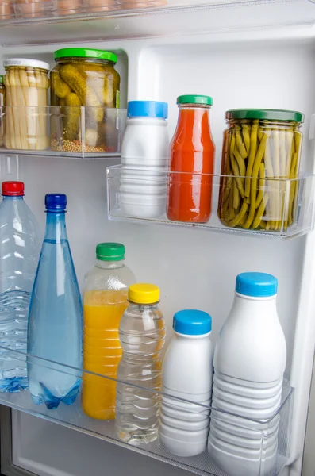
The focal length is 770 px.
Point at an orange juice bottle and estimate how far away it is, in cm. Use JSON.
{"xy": [104, 328], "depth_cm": 102.0}
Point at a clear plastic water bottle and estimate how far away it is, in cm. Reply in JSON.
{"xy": [55, 316], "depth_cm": 102.9}
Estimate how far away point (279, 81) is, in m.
0.949
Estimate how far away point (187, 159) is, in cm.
91.4
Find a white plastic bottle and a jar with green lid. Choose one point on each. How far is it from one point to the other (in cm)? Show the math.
White plastic bottle: at (187, 385), depth ≈ 92.2 cm
Jar with green lid: at (259, 170), depth ≈ 86.0 cm
Difference in the image plane ≈ 26.6 cm
Depth difference = 92.2 − 86.0 = 6.2 cm
Total distance = √(difference in the image plane² + depth difference²) = √(26.6² + 6.2²) = 27.3 cm
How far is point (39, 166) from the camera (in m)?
1.146
